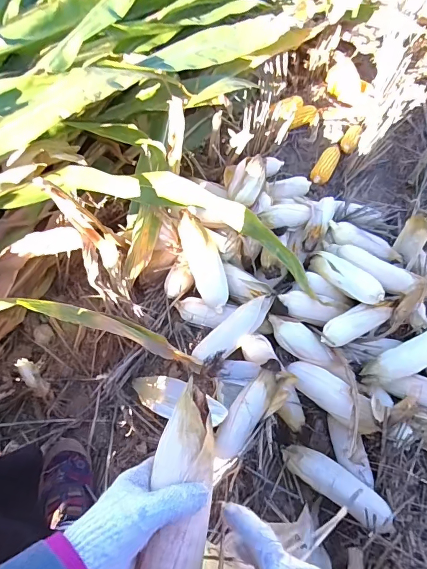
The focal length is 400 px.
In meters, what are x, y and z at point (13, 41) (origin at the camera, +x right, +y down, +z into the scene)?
(-0.433, -0.527, 0.862)

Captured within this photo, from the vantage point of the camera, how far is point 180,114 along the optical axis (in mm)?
858

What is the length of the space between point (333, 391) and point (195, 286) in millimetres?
359

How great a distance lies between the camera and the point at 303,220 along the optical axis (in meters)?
0.988

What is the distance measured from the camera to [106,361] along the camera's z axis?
0.859 m

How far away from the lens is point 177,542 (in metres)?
0.355

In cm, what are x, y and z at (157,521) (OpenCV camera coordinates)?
(-4.8, 20.2, 34.0)

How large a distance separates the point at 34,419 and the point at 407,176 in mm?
1252

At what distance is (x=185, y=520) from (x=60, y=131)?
0.811 m

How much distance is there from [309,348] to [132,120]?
2.346 feet

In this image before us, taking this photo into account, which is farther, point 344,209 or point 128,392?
point 344,209

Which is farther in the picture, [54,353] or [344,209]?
[344,209]

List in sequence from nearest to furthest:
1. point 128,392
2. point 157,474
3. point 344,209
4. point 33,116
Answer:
point 157,474 → point 33,116 → point 128,392 → point 344,209

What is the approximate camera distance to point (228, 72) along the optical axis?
1.182 m

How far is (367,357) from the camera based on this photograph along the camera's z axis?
0.826m

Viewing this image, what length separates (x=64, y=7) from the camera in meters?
0.914

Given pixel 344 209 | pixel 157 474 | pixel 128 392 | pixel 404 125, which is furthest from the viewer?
pixel 404 125

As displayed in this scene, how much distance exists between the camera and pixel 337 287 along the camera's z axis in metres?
0.861

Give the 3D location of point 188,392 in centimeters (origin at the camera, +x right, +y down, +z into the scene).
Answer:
(-2.5, 10.7, 39.6)

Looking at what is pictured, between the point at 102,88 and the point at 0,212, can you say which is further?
the point at 0,212

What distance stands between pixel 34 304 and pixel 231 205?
46.6 centimetres

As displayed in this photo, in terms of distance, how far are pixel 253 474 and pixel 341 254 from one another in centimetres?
54.4

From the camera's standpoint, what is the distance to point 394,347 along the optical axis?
83.8 centimetres
